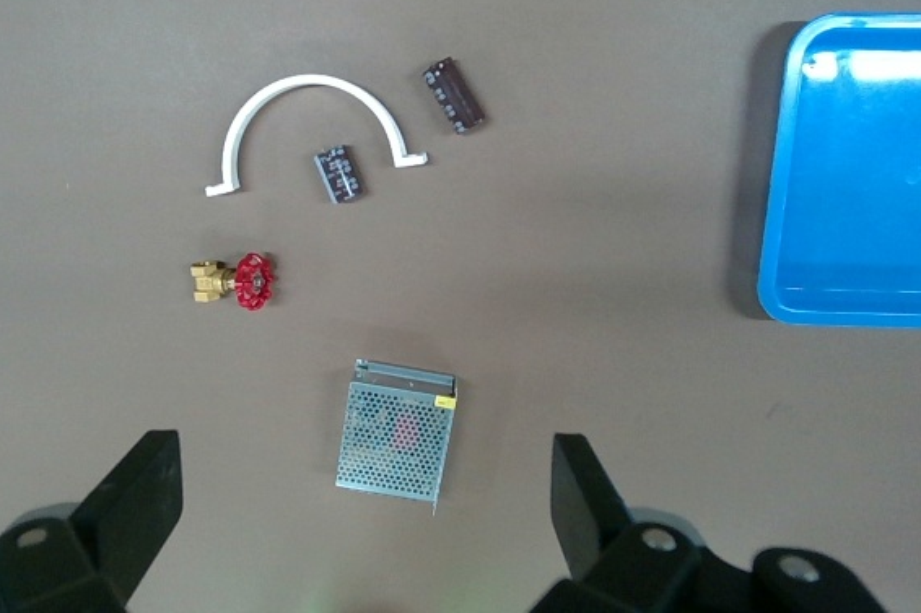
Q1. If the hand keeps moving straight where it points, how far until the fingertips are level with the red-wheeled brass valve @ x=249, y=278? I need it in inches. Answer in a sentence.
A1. Projected onto the approach axis, the distance from the fingertips to the red-wheeled brass valve @ x=249, y=278 comes to 15.8 inches.

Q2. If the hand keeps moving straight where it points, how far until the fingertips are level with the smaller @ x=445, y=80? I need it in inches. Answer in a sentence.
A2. Projected onto the approach axis, the distance from the fingertips to the smaller @ x=445, y=80 comes to 15.3 inches.

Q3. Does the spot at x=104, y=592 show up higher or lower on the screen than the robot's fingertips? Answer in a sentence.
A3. The spot at x=104, y=592 is lower in the photo.

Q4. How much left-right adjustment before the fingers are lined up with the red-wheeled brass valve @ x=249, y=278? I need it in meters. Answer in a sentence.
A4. The TCP must translate sideways to align with the red-wheeled brass valve @ x=249, y=278, by 0.130 meters left.

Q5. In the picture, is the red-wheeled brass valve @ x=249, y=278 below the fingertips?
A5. No.

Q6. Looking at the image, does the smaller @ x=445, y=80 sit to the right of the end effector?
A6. Yes.

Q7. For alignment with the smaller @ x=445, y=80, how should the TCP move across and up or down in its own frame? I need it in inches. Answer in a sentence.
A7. Aligning the claw with the smaller @ x=445, y=80 in the end effector's frame takes 1.7 inches right and 6.1 inches up.

